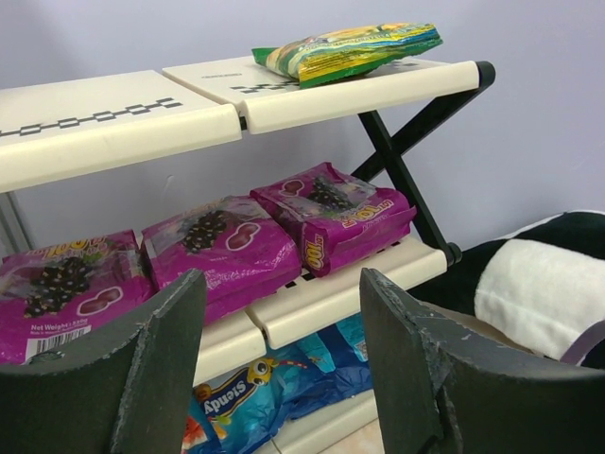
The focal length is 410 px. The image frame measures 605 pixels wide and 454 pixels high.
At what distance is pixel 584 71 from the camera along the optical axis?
0.672 metres

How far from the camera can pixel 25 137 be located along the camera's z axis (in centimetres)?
23.8

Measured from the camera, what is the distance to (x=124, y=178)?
0.588 m

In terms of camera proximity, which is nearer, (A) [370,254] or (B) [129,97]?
(B) [129,97]

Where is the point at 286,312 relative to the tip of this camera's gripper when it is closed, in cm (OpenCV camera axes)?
(-0.8, 6.3, 24.2)

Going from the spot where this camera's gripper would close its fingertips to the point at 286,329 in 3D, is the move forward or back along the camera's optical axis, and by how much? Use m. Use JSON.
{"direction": "forward", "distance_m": 0.231}

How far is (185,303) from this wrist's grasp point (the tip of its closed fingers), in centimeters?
4.2

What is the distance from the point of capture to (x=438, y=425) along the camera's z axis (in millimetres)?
80

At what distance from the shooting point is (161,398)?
0.306 feet

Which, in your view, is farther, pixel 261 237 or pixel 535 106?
pixel 535 106

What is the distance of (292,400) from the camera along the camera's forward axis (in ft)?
1.628

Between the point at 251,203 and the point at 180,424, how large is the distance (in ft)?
1.138

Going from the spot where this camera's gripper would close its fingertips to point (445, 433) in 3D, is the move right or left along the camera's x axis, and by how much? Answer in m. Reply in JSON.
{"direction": "right", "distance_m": 0.034}

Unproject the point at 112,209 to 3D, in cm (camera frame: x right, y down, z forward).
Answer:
(-28.8, -2.7, 60.5)

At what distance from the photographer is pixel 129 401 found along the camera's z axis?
2.91 inches

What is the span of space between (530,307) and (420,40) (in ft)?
1.290

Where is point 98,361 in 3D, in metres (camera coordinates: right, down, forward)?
(-0.034, 0.022, 0.066)

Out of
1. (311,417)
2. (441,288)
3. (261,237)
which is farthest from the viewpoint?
(441,288)

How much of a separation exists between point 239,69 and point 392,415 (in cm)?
39.7

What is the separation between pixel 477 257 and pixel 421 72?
363mm

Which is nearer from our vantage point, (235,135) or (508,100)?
(235,135)

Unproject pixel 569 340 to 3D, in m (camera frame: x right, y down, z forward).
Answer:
(0.329, 0.140, 0.516)

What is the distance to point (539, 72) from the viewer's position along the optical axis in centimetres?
66.1

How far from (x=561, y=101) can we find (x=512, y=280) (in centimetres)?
33.6

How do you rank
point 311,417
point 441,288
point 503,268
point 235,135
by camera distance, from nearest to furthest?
point 235,135 < point 311,417 < point 503,268 < point 441,288

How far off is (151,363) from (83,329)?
26.4 centimetres

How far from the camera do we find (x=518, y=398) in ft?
0.176
